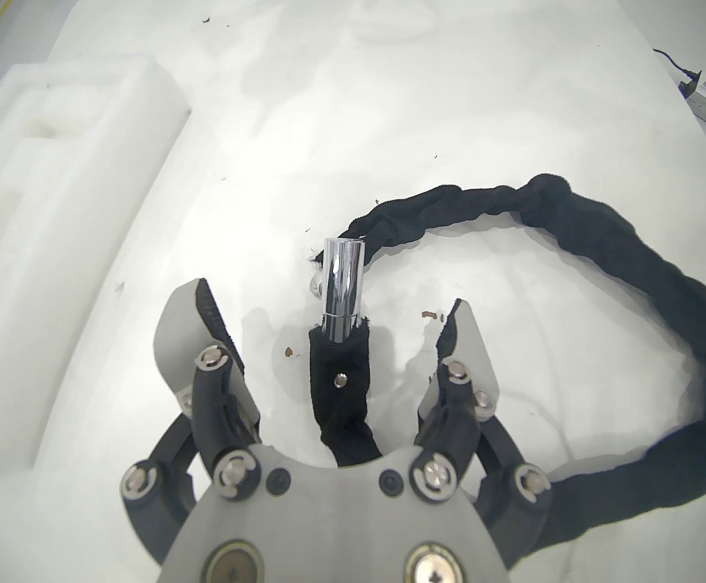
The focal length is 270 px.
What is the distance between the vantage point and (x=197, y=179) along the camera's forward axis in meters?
0.191

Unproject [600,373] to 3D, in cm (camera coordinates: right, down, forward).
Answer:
(13.1, 3.8, 12.4)

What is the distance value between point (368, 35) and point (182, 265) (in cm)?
23.0

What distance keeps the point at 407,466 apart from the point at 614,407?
0.134 m

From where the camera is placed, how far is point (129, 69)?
17.1cm

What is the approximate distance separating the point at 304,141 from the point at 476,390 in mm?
185

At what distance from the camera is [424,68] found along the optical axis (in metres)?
0.184

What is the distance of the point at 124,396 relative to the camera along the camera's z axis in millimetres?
160

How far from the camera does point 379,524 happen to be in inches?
2.04

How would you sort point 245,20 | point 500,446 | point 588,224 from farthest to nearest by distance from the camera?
1. point 245,20
2. point 588,224
3. point 500,446

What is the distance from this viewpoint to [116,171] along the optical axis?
0.568ft

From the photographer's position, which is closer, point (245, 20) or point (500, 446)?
point (500, 446)

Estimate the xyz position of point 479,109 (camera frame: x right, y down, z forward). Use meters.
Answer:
(0.094, -0.125, 0.169)

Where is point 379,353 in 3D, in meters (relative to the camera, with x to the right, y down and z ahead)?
(0.022, 0.031, 0.143)

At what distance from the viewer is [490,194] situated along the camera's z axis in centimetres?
14.0

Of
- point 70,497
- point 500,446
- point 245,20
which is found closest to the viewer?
point 500,446

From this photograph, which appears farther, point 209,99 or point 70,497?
point 209,99

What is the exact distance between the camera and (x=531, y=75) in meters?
0.169

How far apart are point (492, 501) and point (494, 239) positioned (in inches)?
5.06

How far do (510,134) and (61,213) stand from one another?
0.944ft

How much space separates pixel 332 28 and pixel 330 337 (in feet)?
0.840

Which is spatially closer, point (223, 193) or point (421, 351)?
point (421, 351)

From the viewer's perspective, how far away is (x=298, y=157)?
0.597ft
